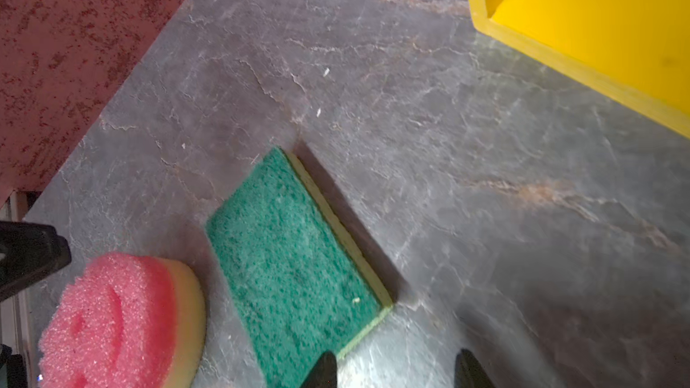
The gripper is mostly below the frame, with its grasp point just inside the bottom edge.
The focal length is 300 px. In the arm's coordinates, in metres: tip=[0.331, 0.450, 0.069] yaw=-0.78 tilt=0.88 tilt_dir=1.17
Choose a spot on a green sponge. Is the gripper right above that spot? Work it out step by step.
Green sponge: pixel (292, 272)
Spot straight below the gripper: (432, 350)
Offset right in the image ≈ -0.070 m
Offset up in the image ≈ 0.035 m
Image right, in the arm's axes = (cos(yaw), sin(yaw)) = (cos(-0.78), sin(-0.78)) = (0.711, -0.703)
Image up, in the arm's axes = (-sin(yaw), cos(yaw)) = (0.703, 0.711)
Move = offset right × image right + offset up × image up = -0.070 × (0.711, -0.703) + 0.035 × (0.703, 0.711) = (-0.025, 0.074) m
New position = tip + move = (0.331, 0.450) + (-0.025, 0.074) = (0.306, 0.524) m
Distance to move = √((-0.025)² + 0.074²) = 0.078 m
Lined up (within 0.02 m)? 0.078 ≥ 0.02, so no
